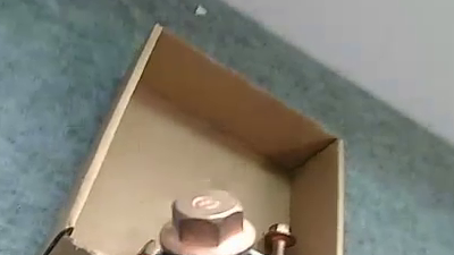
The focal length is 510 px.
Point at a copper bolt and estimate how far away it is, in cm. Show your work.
Position in the image: (279, 238)
Edge pixels: (265, 233), (289, 247)
Size in the image = √((289 − 265)² + (247 − 233)²) = 28 px
Real size ≈ 1.9 cm
Distance = focal length × real size ÷ size in the image = 510 × 1.9 ÷ 28 = 34.6 cm
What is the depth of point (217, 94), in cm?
33.6
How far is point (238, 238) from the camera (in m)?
0.106
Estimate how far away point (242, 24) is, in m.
0.439
